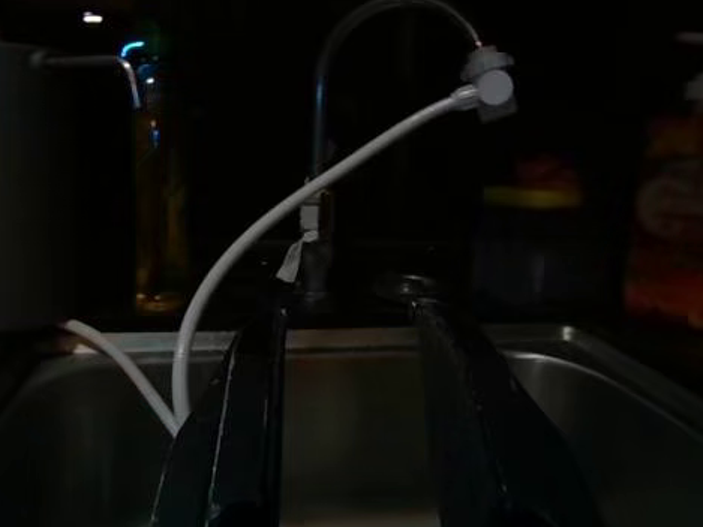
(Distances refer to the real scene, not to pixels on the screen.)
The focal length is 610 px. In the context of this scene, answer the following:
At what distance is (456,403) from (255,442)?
0.028 metres

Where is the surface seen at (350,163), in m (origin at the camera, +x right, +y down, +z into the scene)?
(-0.001, -0.075, 0.458)

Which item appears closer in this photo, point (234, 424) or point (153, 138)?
point (234, 424)

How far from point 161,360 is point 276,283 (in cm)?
14.4

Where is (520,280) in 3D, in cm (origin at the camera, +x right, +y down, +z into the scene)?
(16.2, 1.6, 60.2)

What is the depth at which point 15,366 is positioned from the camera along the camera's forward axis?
440mm

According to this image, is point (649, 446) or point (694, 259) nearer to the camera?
point (649, 446)

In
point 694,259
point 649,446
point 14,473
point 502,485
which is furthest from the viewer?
point 694,259

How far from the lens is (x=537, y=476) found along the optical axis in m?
0.068

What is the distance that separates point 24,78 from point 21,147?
51mm

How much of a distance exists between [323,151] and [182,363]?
25.2 centimetres

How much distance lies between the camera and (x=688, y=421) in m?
0.435

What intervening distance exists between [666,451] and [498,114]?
0.268 meters

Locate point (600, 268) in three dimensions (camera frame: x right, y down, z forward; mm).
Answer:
(236, 4, 602)

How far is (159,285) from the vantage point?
1.768ft

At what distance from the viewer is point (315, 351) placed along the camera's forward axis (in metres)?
0.507

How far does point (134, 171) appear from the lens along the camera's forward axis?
520 mm

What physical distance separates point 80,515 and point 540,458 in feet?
1.586

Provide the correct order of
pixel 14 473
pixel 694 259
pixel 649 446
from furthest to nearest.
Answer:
pixel 694 259
pixel 649 446
pixel 14 473

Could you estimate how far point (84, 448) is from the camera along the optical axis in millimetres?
463

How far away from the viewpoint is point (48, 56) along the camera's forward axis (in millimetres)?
421

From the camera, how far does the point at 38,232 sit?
46.2cm

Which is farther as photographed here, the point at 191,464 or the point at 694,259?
the point at 694,259
